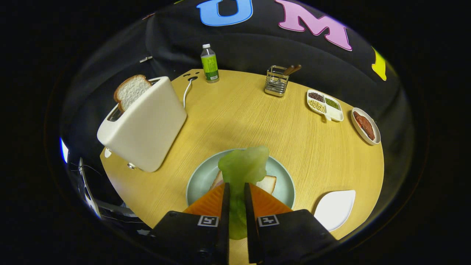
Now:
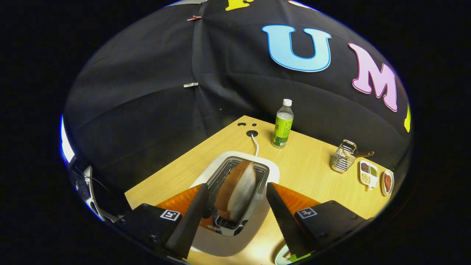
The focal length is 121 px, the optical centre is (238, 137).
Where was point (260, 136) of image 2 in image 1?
[199, 79]
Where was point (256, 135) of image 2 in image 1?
[195, 79]
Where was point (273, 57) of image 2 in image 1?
[204, 22]
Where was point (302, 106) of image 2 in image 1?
[236, 50]
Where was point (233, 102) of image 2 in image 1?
[182, 62]
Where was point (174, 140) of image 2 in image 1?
hidden
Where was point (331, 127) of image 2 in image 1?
[269, 62]
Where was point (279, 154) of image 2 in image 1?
[210, 87]
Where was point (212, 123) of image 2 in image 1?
hidden
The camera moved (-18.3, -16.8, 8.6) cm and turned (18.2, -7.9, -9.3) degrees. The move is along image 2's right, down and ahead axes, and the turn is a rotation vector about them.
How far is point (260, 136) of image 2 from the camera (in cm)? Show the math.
In image 1: (199, 79)
Lens distortion: too large to triangulate
Estimated depth ≈ 56.4 cm
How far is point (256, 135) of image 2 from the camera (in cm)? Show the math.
In image 1: (195, 79)
Lens distortion: too large to triangulate
Estimated depth ≈ 57.4 cm
